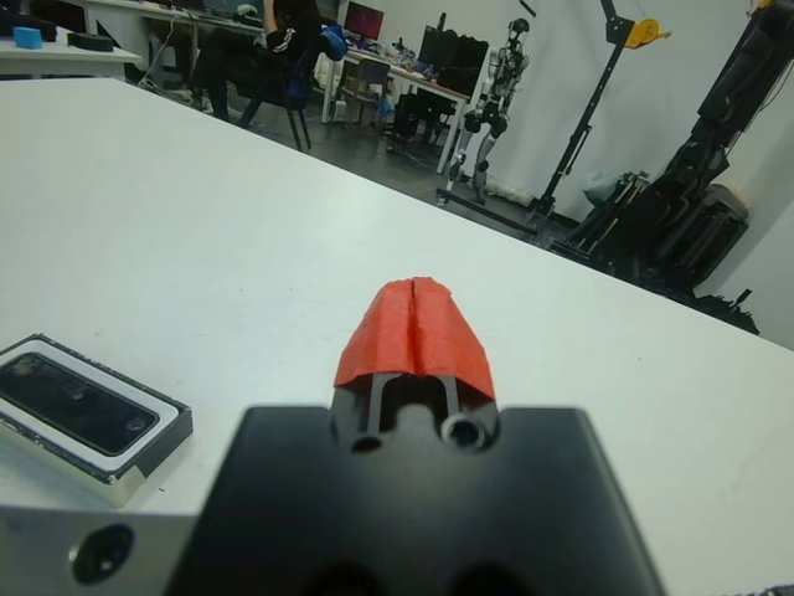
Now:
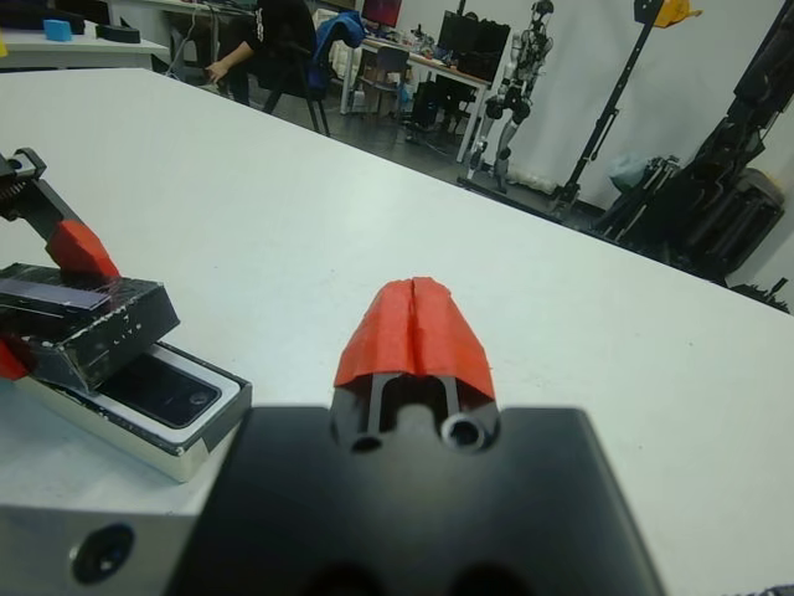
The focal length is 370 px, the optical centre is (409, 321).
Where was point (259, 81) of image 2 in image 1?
[238, 89]
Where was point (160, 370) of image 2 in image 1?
[98, 396]
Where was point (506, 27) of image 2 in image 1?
[485, 44]
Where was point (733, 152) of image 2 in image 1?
[697, 169]
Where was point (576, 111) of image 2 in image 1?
[551, 126]
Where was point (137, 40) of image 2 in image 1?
[109, 48]
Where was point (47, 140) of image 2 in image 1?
[7, 155]
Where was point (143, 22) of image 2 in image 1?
[121, 28]
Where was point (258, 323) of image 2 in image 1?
[209, 344]
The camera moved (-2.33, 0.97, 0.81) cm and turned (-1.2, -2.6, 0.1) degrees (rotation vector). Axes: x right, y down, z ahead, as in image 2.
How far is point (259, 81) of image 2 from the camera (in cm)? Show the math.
In image 1: (238, 89)
Lens distortion: small
With the camera's turn undone = (238, 89) rotated by (1.2, 2.6, -0.1) degrees = (255, 83)
Shift in x = 255 - 259 = -4 px, too small to triangulate
Estimated depth ≈ 235.8 cm
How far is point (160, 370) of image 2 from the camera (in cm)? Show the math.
In image 1: (98, 396)
Lens distortion: small
With the camera's turn undone = (98, 396) rotated by (1.2, 2.6, -0.1) degrees = (127, 386)
Shift in x = 127 - 160 = -33 px
Pixels from centre = 127 - 409 = -282 px
Depth = (focal length · move right - pixels from centre · move ahead) / shift = (370 · (-2.33) - (-282) · 0.81) / (-33) = (-862.1 - (-228.42)) / (-33) = -633.68 / (-33) = 19.2 cm
